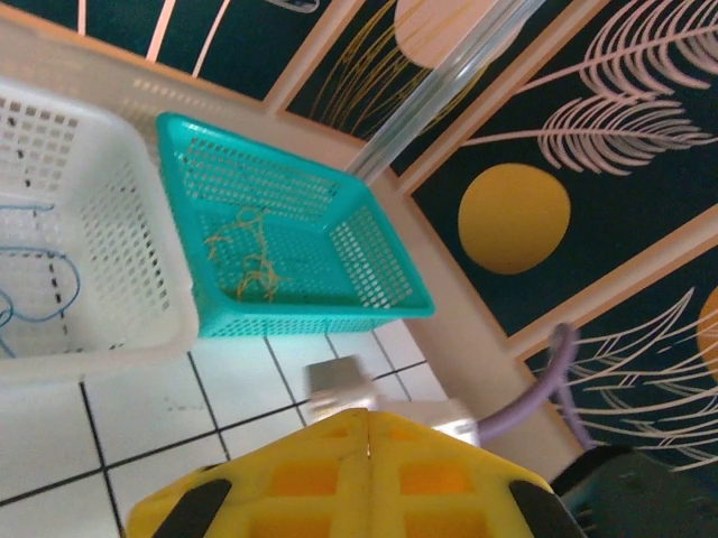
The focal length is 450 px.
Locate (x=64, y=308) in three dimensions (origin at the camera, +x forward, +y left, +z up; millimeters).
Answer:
(370, 246, -31)

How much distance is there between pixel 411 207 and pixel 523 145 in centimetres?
22.0

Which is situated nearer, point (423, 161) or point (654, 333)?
point (654, 333)

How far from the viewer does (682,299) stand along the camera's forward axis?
572 millimetres

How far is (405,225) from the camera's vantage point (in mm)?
827

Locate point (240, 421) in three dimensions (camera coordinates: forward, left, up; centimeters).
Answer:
(43.0, 11.3, -14.6)

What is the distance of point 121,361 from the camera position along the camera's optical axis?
280 millimetres

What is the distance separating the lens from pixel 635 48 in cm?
60.1

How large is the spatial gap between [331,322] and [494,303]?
328 mm

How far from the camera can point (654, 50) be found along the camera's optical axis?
0.59 meters

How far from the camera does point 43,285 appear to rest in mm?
378

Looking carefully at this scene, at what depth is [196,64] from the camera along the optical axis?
0.54 metres

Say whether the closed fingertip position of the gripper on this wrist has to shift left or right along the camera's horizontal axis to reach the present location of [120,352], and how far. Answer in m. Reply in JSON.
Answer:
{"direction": "left", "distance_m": 0.153}

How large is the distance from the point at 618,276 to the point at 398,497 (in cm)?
66.4

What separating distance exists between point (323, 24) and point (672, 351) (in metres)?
0.63

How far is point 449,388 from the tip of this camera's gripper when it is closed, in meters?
0.69

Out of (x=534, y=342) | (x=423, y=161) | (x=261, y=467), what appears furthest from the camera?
(x=423, y=161)

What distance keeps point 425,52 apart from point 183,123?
0.42 metres

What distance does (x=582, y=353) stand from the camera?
64.4 cm

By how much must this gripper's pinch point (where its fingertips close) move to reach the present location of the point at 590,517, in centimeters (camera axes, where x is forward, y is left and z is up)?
(4.7, -7.4, -4.5)

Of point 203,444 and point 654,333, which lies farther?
point 654,333

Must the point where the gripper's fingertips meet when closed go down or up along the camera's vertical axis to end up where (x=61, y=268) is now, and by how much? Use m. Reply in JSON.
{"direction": "up", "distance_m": 0.037}

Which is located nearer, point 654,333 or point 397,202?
point 654,333

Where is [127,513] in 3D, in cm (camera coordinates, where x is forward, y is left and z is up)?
(32.2, 16.8, -17.8)

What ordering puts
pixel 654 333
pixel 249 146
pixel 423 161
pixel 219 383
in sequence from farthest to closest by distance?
pixel 423 161 → pixel 654 333 → pixel 249 146 → pixel 219 383

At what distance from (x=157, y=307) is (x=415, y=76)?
1.926 feet

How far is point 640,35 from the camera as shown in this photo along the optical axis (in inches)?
23.55
